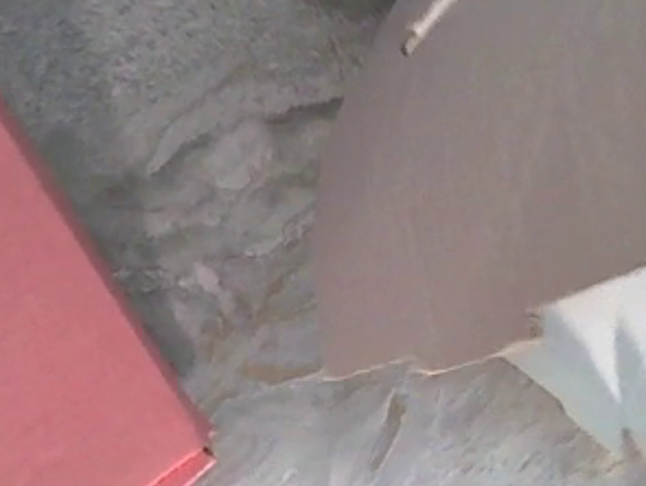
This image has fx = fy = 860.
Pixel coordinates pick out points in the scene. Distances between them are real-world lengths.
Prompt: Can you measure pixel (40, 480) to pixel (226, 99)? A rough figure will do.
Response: 5 inches

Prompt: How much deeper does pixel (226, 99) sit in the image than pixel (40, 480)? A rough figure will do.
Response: 3 inches

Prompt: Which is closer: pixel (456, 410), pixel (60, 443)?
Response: Pixel (60, 443)

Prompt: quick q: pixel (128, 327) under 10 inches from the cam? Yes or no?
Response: Yes

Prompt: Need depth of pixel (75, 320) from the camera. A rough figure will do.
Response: 8 inches

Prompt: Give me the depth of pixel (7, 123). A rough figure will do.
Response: 8 inches

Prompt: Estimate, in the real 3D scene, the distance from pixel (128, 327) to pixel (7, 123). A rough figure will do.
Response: 2 inches

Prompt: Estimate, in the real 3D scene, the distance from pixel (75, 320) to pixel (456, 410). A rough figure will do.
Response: 5 inches

